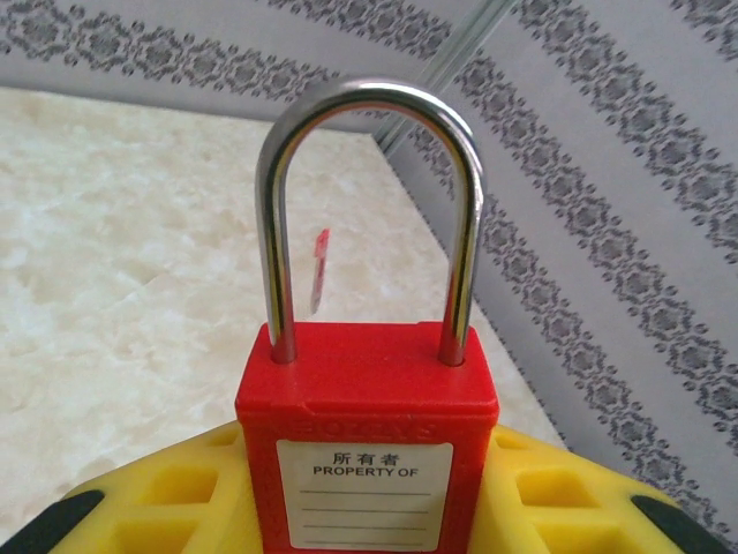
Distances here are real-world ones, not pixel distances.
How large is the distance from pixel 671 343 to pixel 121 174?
73.4 cm

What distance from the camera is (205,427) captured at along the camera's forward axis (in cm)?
40.2

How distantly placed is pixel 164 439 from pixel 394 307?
0.35 m

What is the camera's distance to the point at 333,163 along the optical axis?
2.463ft

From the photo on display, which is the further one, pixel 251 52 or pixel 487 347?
pixel 487 347

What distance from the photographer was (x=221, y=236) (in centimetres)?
53.3

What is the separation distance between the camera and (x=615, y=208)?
0.65 m

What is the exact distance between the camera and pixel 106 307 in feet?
1.35

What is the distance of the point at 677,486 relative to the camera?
0.63 meters

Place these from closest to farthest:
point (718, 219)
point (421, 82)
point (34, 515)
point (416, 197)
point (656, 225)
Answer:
point (34, 515) < point (718, 219) < point (656, 225) < point (421, 82) < point (416, 197)

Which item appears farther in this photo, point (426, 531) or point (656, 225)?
point (656, 225)

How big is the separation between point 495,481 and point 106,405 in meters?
0.38

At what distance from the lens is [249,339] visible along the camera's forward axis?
477mm

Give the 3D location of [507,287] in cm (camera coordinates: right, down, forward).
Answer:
(25.2, 1.2, 77.8)

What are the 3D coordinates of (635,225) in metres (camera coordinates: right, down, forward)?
(0.386, -0.077, 0.631)

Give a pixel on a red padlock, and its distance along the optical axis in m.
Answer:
(367,404), 0.063 m

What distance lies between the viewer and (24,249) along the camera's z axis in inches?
15.70

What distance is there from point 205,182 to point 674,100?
0.61 metres
